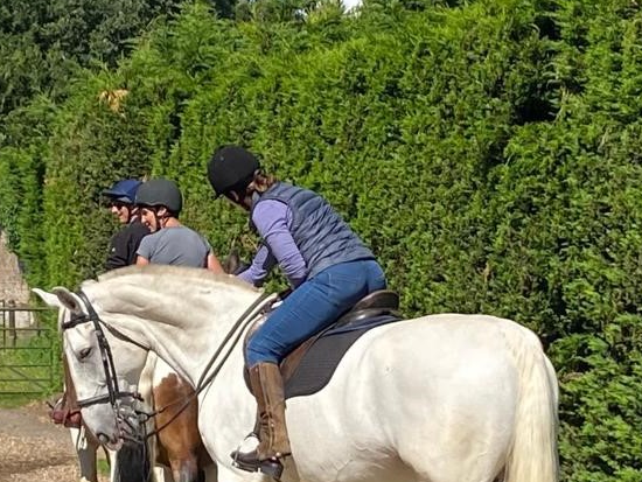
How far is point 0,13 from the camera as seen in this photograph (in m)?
57.5

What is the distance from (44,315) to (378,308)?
15.5m

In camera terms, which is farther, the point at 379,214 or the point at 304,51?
the point at 304,51

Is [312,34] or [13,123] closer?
[312,34]

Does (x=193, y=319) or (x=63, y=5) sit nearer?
(x=193, y=319)

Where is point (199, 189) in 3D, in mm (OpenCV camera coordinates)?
(-1272, -536, 14185)

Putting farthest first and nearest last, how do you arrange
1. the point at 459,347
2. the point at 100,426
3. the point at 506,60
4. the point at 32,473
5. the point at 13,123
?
1. the point at 13,123
2. the point at 32,473
3. the point at 506,60
4. the point at 100,426
5. the point at 459,347

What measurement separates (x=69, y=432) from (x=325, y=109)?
6.84 meters

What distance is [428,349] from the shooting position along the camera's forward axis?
5928 mm

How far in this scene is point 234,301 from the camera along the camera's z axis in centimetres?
703

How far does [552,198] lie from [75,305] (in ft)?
10.1

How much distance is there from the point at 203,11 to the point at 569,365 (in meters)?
10.2

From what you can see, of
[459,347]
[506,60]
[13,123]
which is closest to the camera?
[459,347]

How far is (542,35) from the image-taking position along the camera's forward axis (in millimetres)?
8785

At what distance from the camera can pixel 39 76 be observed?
5457 centimetres

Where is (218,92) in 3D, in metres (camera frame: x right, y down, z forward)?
(-1.04, -1.51, 13.90)

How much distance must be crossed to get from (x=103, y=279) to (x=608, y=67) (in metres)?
3.13

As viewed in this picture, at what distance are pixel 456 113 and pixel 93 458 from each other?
3571mm

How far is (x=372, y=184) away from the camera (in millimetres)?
10636

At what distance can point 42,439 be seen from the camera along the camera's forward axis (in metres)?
16.1

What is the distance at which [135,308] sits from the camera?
705 cm

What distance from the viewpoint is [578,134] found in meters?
8.12

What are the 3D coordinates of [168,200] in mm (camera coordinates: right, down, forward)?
(-989, -266, 8824)
